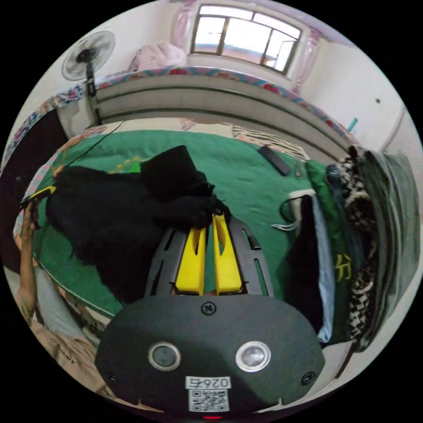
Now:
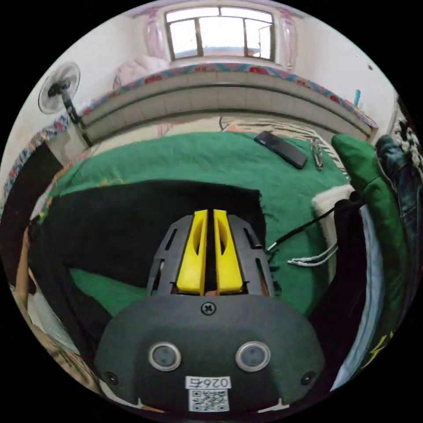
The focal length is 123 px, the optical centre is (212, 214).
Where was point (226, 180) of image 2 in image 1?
[238, 174]
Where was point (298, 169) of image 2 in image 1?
[283, 176]
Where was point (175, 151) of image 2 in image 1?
[202, 147]
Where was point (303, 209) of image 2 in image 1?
[282, 199]
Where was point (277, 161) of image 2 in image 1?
[270, 168]
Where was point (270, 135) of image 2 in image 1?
[268, 149]
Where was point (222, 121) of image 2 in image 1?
[234, 129]
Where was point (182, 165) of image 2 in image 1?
[208, 158]
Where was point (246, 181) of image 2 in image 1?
[250, 177]
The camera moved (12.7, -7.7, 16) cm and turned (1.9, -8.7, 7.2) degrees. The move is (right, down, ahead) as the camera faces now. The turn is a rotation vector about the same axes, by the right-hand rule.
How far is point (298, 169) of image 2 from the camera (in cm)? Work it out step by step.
Match in image 1: (283, 176)
Lens distortion: too large to triangulate
Estimated depth ≈ 33.4 cm
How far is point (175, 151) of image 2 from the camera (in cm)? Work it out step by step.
Match in image 1: (202, 147)
Lens distortion: too large to triangulate
Estimated depth ≈ 39.4 cm
